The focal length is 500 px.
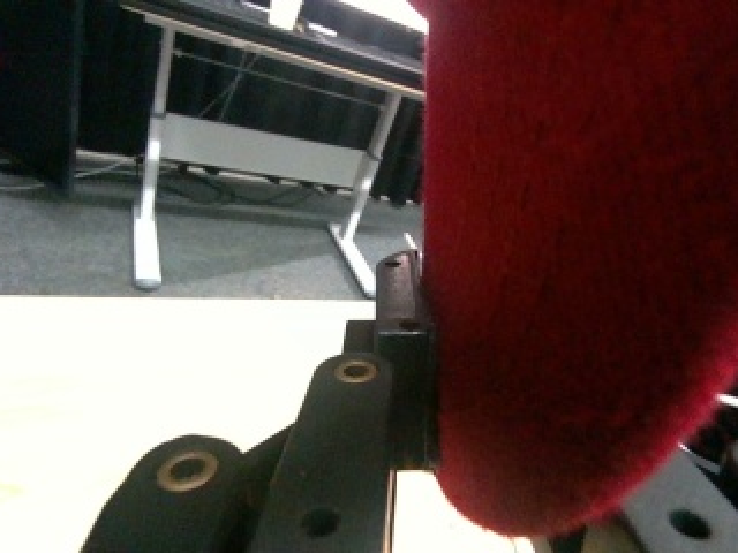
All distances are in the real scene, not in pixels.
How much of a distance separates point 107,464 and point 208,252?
4.377 ft

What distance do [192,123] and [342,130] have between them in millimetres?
558

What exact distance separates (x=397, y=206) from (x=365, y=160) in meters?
0.73

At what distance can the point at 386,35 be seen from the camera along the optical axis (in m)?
1.65

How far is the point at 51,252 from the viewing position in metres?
1.37

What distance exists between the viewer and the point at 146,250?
4.802ft

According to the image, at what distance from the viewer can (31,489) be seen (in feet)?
1.01

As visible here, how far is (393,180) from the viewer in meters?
2.40

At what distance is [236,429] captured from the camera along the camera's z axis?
1.291 ft

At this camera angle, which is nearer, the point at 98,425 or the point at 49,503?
the point at 49,503

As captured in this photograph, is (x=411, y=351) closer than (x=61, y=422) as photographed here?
Yes

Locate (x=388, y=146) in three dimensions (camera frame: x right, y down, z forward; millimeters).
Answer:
(91, -593, 2271)

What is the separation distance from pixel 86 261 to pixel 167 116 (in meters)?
0.48

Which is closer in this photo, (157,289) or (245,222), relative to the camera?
(157,289)

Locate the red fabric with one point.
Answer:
[639, 256]

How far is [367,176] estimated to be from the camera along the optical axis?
1.83 meters

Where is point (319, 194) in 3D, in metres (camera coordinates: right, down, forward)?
(-0.225, -0.375, 2.299)

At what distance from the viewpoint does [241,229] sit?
1.81 metres
